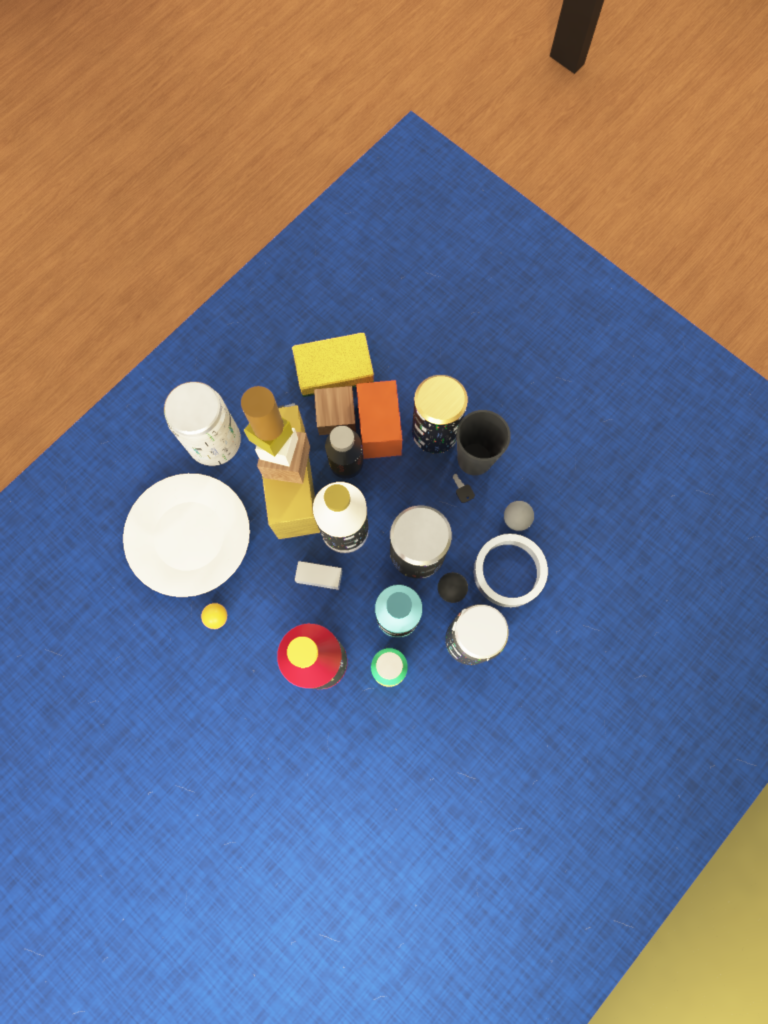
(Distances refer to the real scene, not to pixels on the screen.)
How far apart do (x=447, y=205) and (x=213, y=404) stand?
19.70 inches

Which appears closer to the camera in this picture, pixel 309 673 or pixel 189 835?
pixel 309 673

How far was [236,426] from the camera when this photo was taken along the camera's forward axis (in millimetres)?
1013

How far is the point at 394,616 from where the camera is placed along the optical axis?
0.86m

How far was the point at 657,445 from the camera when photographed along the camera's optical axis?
1.03m

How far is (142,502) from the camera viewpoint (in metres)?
1.00

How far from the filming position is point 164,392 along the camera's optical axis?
3.470 ft

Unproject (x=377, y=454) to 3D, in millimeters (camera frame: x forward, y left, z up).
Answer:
(1019, 9, 79)

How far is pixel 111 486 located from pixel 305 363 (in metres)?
0.32

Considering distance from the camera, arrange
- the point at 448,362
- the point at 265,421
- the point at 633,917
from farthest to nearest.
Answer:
the point at 448,362, the point at 633,917, the point at 265,421

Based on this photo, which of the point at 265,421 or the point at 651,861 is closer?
the point at 265,421

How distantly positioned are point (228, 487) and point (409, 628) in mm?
318

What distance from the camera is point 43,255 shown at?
1.87m

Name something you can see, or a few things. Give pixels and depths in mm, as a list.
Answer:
- cup (481,441): 1022 mm
- sponge (333,363): 1035 mm

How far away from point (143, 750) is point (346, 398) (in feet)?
1.73

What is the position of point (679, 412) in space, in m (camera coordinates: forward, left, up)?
(1.046, -0.416, 0.140)

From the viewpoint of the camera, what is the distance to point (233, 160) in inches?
76.12

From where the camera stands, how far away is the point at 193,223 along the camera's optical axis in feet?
6.20
